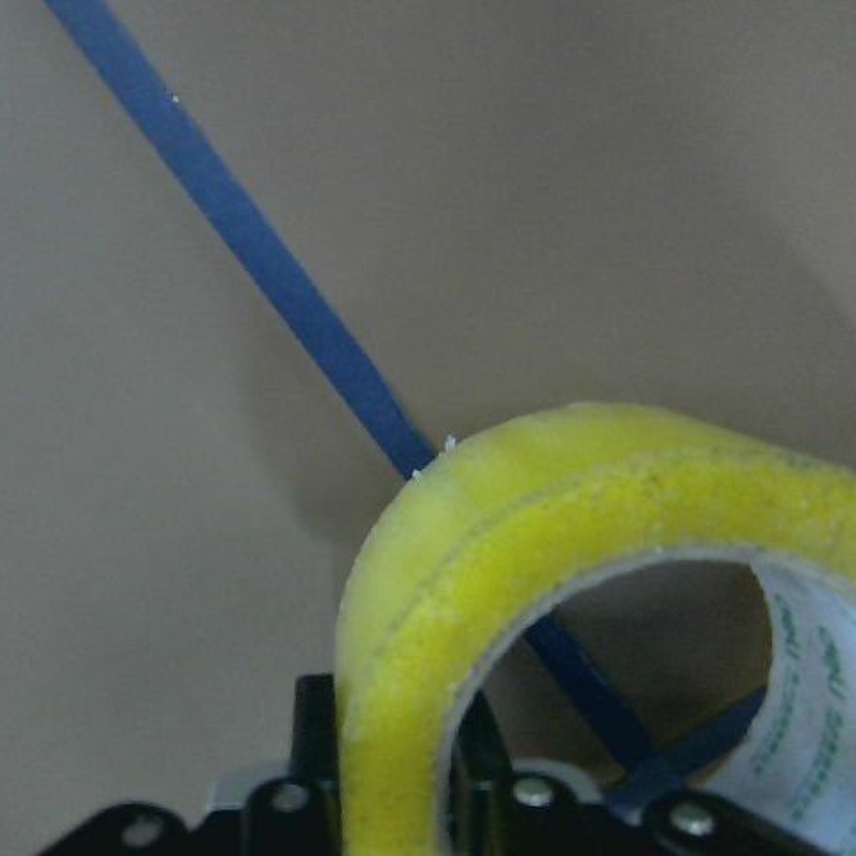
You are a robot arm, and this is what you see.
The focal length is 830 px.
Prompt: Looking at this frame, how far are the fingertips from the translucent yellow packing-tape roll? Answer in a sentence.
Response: The translucent yellow packing-tape roll is located 6.2cm from the end effector's fingertips.

